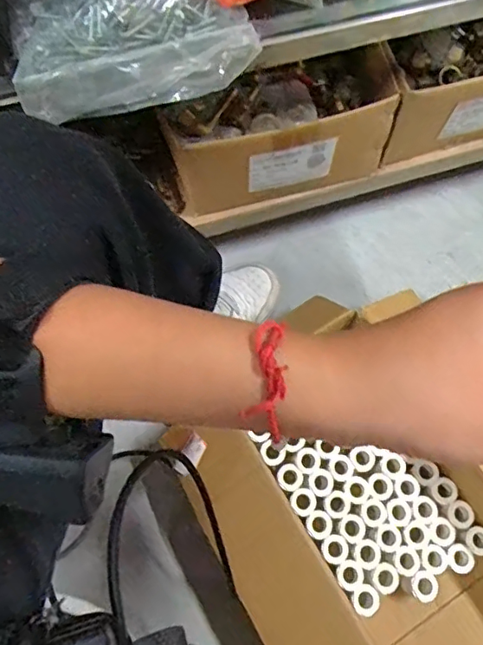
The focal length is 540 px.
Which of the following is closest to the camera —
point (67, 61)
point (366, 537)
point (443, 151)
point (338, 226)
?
point (67, 61)

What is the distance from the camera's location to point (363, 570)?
0.545 m

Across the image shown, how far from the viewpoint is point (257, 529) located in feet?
1.690

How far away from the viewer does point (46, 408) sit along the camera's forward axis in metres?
0.187

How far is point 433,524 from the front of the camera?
0.557 meters

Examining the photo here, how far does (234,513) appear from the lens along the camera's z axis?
20.09 inches

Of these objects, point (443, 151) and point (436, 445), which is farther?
point (443, 151)

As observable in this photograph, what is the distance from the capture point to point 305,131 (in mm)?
504

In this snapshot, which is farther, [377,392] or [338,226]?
[338,226]

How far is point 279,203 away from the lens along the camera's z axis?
603 millimetres

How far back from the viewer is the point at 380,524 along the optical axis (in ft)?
1.836

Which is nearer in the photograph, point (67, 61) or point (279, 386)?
point (279, 386)

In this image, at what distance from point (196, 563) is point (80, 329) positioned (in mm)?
485

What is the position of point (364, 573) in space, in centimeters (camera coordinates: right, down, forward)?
(12.3, 24.7, 54.4)

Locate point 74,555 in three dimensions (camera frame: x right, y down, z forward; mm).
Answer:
(-173, 241, 586)

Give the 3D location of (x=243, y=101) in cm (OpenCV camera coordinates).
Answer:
(0.2, -21.4, 50.9)

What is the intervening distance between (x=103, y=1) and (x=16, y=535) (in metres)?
0.317

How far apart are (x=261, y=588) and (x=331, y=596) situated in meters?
0.066

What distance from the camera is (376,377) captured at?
0.533ft

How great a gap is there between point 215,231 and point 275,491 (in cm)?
29.4

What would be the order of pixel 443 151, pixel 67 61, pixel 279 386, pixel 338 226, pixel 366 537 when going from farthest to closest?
pixel 338 226 → pixel 443 151 → pixel 366 537 → pixel 67 61 → pixel 279 386

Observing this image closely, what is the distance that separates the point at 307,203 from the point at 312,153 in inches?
4.08

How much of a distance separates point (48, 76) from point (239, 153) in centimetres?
20.6
